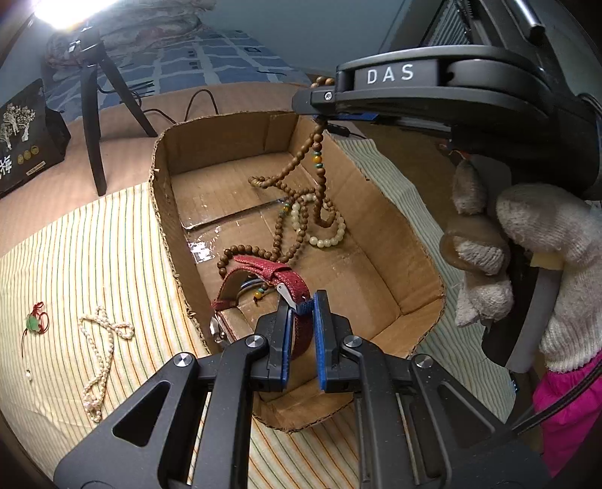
**Question:** I need the actual distance from the spot at [414, 63] to the spot at [397, 198], not the on-screen one.
A) 48 centimetres
B) 27 centimetres
C) 85 centimetres
**Answer:** B) 27 centimetres

**Question:** I need the actual distance from the spot at [335, 412] to the spot at [402, 326], not the on-screen one.
A) 11 centimetres
B) 5 centimetres
C) 7 centimetres
D) 16 centimetres
**Answer:** A) 11 centimetres

**Question:** I need the actual distance from the spot at [142, 367] to the spot at [369, 343], not the on-screen one.
A) 17 centimetres
B) 36 centimetres
**Answer:** A) 17 centimetres

**Question:** Checking: how far is the spot at [414, 63] from my camera right now?
A) 5 centimetres
B) 21 centimetres
C) 10 centimetres
**Answer:** A) 5 centimetres

**Question:** Tell me the distance from the viewpoint to the spot at [283, 355].
A) 3 centimetres
B) 7 centimetres
C) 5 centimetres
**Answer:** B) 7 centimetres

**Question:** Is the distance from the camera to the spot at [402, 326] smaller than the distance from the camera to the spot at [397, 198]?
A) Yes
B) No
**Answer:** A) Yes

**Question:** How far is the spot at [142, 367] from me, looking through this camera?
A) 9 centimetres
B) 13 centimetres
C) 18 centimetres
D) 26 centimetres
**Answer:** B) 13 centimetres

**Question:** How far off is the spot at [335, 412] from whoever took this picture?
A) 26 centimetres
B) 16 centimetres
C) 10 centimetres
**Answer:** C) 10 centimetres

